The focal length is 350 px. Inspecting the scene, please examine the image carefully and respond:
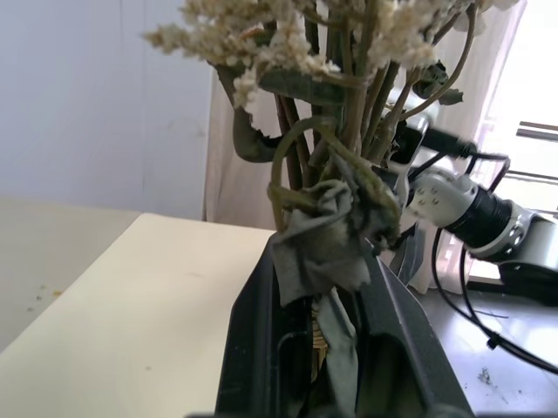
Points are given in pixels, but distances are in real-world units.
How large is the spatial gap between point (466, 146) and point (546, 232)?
107 mm

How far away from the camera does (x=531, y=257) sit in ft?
1.001

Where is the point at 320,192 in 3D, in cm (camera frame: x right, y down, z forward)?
(0.9, -0.4, 7.1)

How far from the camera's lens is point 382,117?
0.091m

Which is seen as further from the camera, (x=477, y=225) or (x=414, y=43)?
(x=477, y=225)

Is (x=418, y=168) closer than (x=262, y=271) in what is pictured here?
No

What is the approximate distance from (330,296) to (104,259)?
0.523m

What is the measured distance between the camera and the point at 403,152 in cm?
27.7

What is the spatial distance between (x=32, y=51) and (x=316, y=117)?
105.1 centimetres

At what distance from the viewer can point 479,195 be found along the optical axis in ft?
1.028

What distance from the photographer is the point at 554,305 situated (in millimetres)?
323

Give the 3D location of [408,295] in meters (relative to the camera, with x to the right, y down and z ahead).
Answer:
(0.027, 0.018, 0.072)

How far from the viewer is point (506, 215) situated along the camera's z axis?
0.314 m

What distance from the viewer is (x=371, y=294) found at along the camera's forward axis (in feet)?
0.229

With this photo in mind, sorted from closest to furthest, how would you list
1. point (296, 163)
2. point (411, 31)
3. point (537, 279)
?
point (411, 31), point (296, 163), point (537, 279)

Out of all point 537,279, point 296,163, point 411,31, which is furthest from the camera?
point 537,279

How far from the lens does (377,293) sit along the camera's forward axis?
7.0 centimetres

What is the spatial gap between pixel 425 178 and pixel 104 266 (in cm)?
44.2

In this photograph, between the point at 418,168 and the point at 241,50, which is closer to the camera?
the point at 241,50

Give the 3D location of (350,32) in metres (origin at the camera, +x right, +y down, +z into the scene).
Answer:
(0.014, -0.035, 0.066)

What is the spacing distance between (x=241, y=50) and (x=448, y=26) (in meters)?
0.049

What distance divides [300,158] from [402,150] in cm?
21.9

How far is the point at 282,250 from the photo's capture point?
6.9 centimetres
